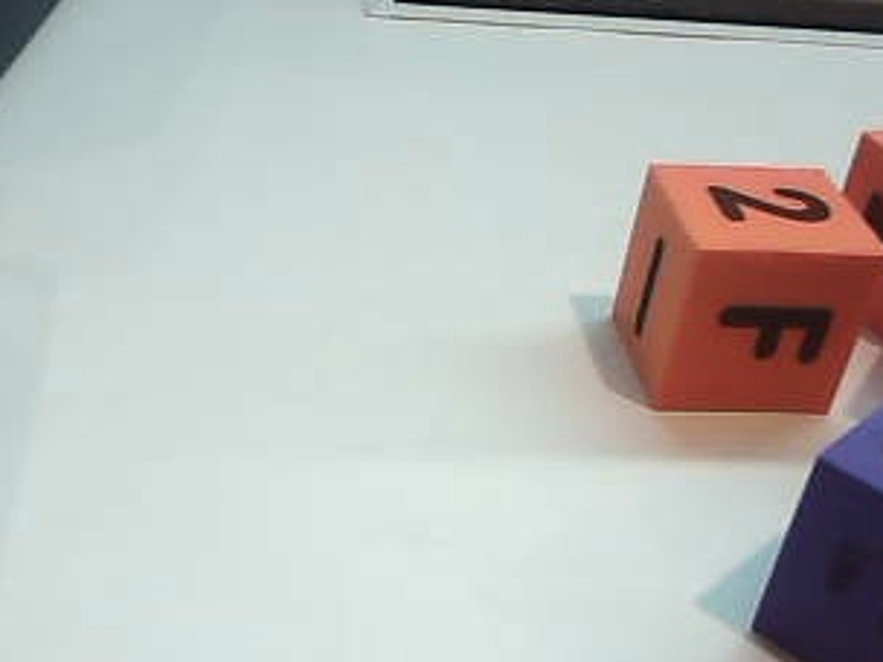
- 4.2 cm: is the orange block at 750,265 wider than that?
[A] No
[B] Yes
- B
- How far away from the viewer does the orange block at 750,265 sit?
[A] 18.8 cm
[B] 33.7 cm
- B
